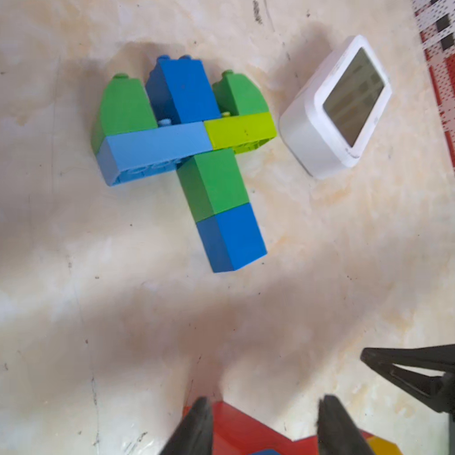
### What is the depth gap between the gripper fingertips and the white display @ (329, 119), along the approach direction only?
21.7 centimeters.

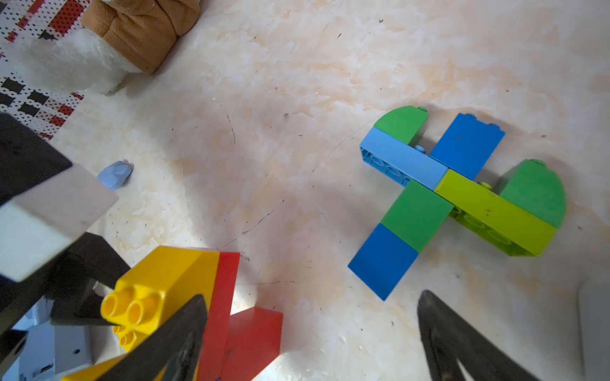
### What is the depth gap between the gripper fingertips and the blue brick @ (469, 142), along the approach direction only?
8.6 centimeters.

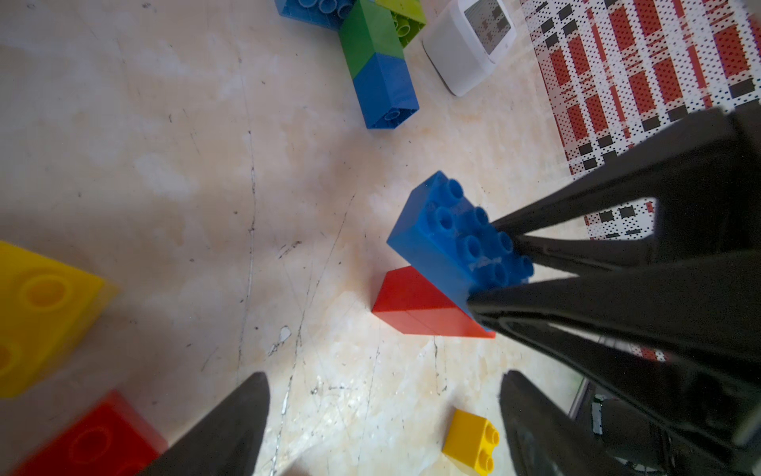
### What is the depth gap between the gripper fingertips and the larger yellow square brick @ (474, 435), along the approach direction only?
4.9 centimeters.

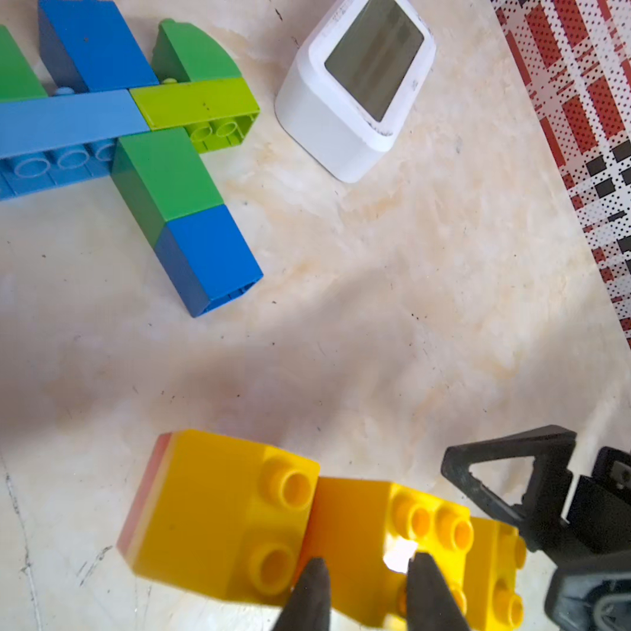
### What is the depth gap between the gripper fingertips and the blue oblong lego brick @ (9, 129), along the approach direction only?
11.1 centimeters.

